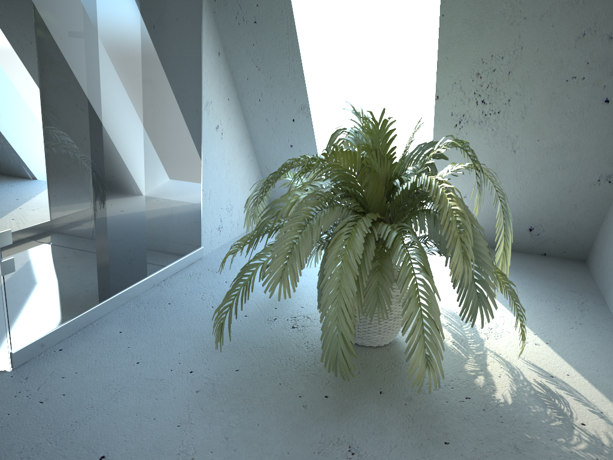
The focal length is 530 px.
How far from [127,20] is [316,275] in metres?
1.43

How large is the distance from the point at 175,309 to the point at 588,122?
6.68ft

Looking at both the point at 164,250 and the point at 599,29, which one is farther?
the point at 164,250

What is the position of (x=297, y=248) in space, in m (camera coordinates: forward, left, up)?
(1.66, 0.03, -0.06)

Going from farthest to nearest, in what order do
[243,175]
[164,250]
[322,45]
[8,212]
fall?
[243,175] > [322,45] > [164,250] > [8,212]

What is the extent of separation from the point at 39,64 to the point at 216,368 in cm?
113

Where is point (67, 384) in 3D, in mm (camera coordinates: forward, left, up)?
(1671, 753, -485)

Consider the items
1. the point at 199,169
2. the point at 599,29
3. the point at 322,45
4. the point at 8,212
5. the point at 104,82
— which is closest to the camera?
the point at 8,212

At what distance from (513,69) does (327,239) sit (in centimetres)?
122

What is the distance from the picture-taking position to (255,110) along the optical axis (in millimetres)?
3020

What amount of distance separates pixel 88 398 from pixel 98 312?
539mm

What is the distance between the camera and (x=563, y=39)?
7.15ft

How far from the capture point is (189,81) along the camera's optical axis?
2480mm

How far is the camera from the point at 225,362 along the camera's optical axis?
185cm

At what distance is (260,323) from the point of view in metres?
2.15

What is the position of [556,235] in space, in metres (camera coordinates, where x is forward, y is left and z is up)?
(3.08, -1.45, -0.03)

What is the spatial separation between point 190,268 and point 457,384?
144 centimetres

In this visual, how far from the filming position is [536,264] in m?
3.08

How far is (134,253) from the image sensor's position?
2.27 meters

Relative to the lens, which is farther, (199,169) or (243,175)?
(243,175)

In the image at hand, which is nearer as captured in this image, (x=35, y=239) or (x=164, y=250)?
(x=35, y=239)

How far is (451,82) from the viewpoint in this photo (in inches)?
98.3

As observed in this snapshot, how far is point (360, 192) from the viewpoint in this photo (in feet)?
6.14
